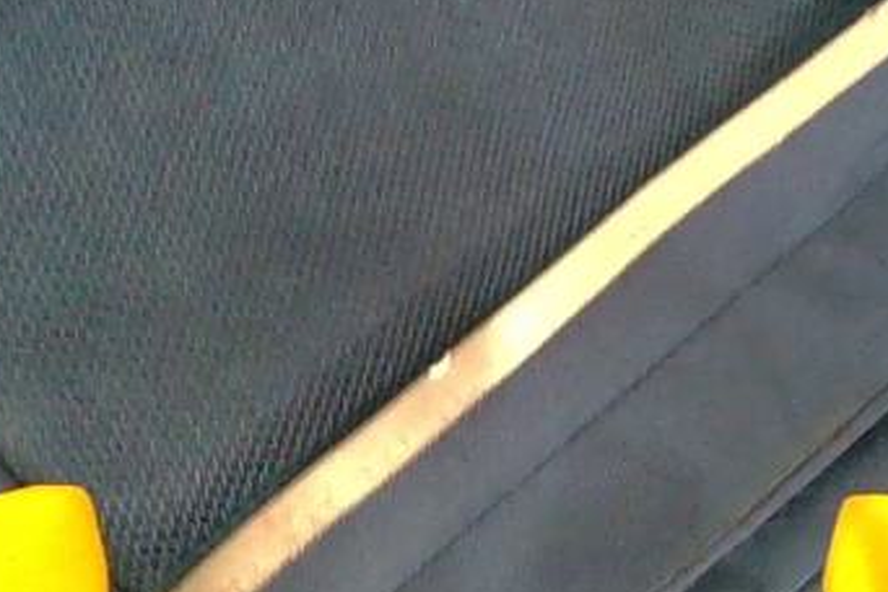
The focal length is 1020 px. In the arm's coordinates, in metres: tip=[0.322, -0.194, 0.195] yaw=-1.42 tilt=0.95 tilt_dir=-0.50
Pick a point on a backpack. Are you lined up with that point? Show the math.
Backpack: pixel (450, 131)
Going straight down, the gripper lands at: (160, 497)
Offset right in the picture ≈ 0.043 m
Offset up in the picture ≈ 0.061 m
Picture right, in the arm's axes = (cos(yaw), sin(yaw)) = (cos(-1.42), sin(-1.42)) = (0.150, -0.989)
Picture up, in the arm's axes = (-sin(yaw), cos(yaw)) = (0.989, 0.150)
Move = offset right · picture right + offset up · picture up = 0.043 · (0.150, -0.989) + 0.061 · (0.989, 0.150) = (0.067, -0.033) m
New position = tip + move = (0.322, -0.194) + (0.067, -0.033) = (0.389, -0.227) m
Distance to move = √(0.067² + (-0.033)²) = 0.075 m
Lined up (within 0.02 m)? 0.075 ≥ 0.02, so no
